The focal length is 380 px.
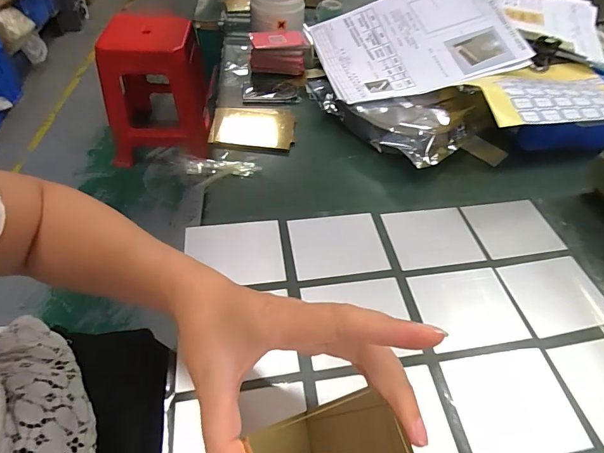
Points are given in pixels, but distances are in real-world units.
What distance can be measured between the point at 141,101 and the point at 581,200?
1.702 metres

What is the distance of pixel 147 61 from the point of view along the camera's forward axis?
1267mm

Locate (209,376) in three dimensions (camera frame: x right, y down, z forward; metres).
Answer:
(-0.049, 0.079, 0.213)

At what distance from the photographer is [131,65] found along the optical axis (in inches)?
50.87

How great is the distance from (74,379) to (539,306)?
0.476 metres

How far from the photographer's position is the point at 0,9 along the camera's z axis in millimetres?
1667

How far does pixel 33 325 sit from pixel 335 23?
0.589 meters

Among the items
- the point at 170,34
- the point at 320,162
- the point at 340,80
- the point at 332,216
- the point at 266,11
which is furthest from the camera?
the point at 170,34

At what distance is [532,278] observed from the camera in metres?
0.401

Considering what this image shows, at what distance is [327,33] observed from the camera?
1.985 ft

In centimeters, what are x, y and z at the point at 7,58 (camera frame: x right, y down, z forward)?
(-132.1, -76.0, 173.4)

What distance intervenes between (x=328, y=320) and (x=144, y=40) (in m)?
1.448

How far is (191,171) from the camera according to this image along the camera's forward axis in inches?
60.28

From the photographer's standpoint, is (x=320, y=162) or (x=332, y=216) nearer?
(x=332, y=216)

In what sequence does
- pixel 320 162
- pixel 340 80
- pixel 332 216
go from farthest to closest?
pixel 340 80, pixel 320 162, pixel 332 216

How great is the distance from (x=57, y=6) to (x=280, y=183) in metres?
2.402

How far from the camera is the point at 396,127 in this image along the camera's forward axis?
49.5 cm

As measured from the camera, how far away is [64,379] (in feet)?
1.327

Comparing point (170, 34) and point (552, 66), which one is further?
point (170, 34)

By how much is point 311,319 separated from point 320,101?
443mm

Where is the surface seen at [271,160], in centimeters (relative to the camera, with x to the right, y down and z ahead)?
(-4.0, -8.8, 50.0)

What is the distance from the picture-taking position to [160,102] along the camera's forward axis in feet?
5.621

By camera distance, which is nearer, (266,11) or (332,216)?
(332,216)
